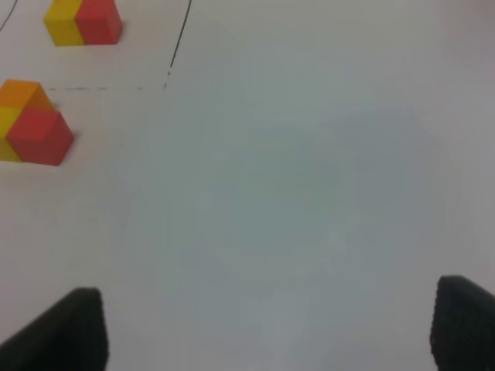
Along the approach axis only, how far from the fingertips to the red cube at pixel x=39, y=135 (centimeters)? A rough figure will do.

33 cm

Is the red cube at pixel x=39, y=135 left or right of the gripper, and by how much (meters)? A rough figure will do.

left by 0.20 m

